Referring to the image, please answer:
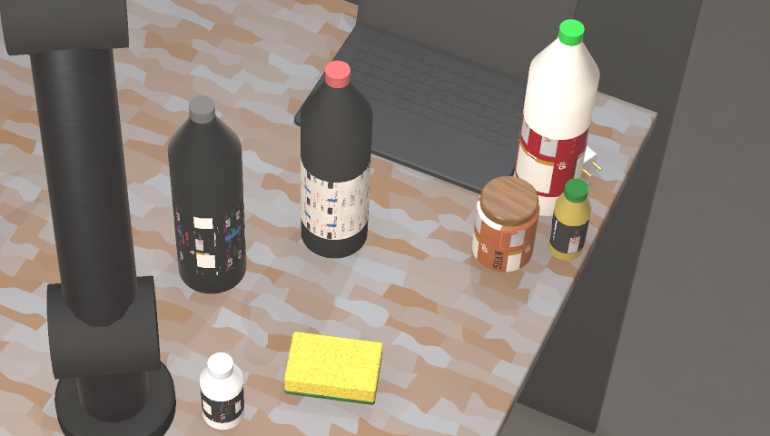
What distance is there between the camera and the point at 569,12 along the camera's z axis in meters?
2.40

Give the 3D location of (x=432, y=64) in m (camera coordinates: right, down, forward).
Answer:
(0.068, -0.217, 2.507)

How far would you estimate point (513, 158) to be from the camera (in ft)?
7.89

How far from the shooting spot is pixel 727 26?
154.65 inches

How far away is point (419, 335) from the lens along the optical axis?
2232mm

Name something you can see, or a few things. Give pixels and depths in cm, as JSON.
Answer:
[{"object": "laptop", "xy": [449, 80], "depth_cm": 249.0}]

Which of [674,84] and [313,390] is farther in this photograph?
[674,84]

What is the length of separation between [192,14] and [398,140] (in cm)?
38.5

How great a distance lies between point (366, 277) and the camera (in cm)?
228.6

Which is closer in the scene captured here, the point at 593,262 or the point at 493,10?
the point at 493,10

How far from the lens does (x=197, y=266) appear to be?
87.35 inches

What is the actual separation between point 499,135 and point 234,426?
22.75 inches

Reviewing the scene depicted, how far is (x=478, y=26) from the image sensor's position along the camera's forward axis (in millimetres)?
2470

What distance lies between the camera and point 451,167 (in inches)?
94.14

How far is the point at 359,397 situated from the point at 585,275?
0.86 meters

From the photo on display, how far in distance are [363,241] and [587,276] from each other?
71.8 cm

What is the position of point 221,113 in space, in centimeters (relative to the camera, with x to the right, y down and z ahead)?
(-22.8, -14.6, 245.3)

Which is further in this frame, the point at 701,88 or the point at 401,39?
the point at 701,88
